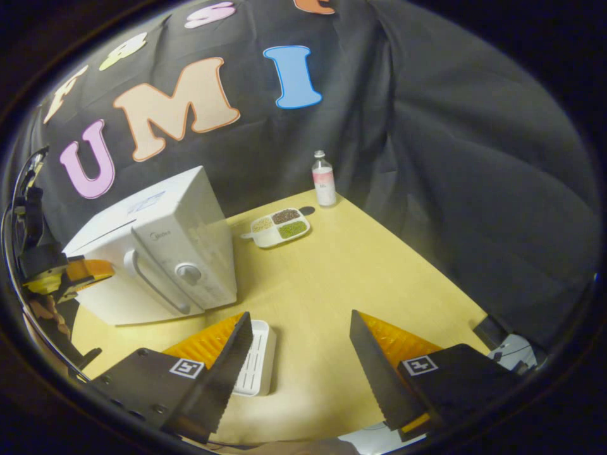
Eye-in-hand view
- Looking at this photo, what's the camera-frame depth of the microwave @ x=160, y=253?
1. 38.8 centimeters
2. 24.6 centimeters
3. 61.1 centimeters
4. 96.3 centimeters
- 2
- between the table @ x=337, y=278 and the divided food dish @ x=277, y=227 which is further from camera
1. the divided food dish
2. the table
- 1
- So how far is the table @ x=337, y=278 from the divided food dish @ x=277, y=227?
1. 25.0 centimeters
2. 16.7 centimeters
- 1
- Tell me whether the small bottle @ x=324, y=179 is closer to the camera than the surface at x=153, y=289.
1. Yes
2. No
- 2
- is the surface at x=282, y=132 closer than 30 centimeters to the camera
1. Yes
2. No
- 2
